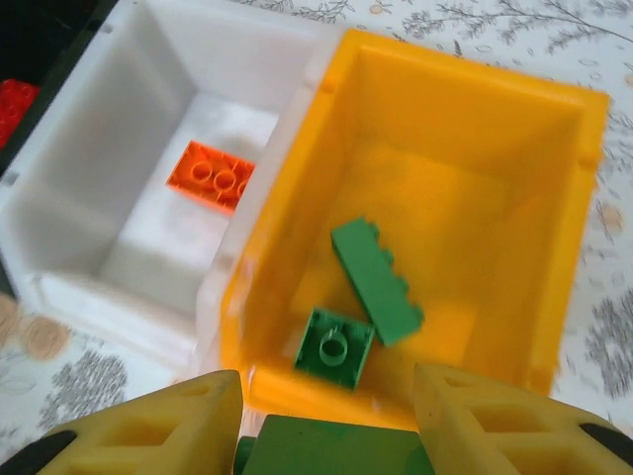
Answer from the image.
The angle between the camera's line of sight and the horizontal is 72 degrees.
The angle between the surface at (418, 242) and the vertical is 89 degrees.
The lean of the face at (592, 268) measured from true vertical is 90 degrees.
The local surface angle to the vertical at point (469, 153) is 1 degree.
